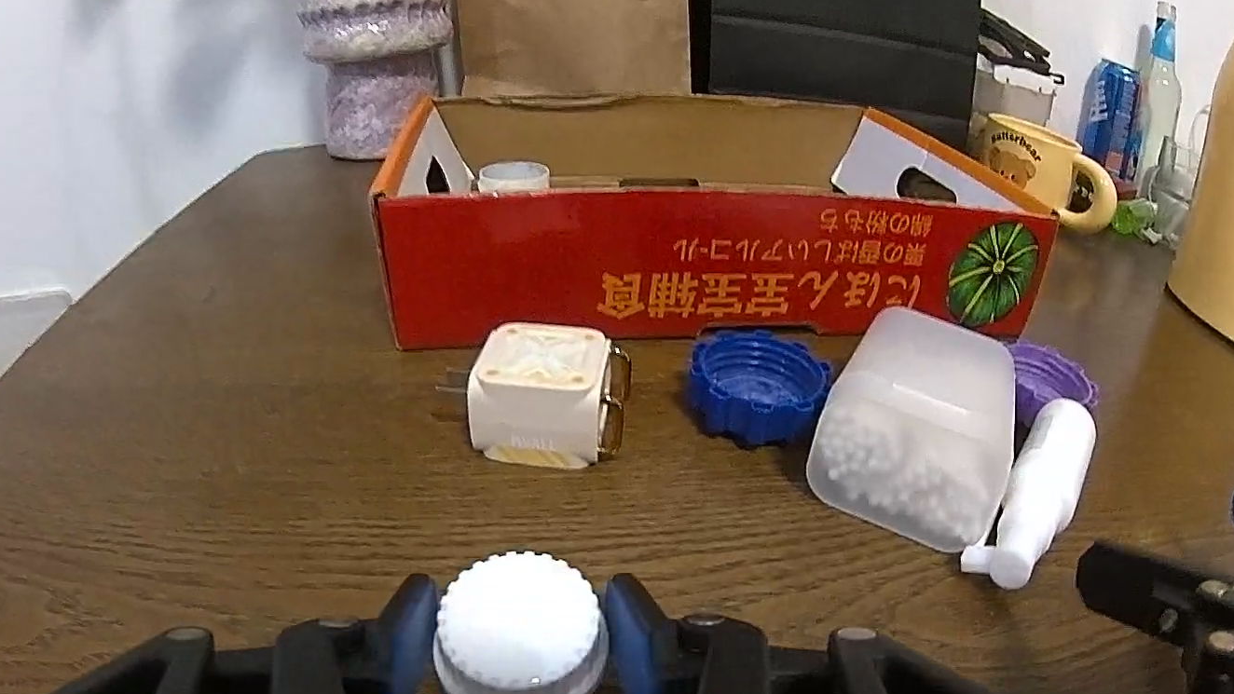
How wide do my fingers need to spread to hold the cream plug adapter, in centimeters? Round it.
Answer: 5
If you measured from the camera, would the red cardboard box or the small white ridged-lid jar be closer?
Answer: small white ridged-lid jar
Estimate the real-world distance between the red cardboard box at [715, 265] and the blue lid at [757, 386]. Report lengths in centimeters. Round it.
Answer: 6
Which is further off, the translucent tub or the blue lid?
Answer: blue lid
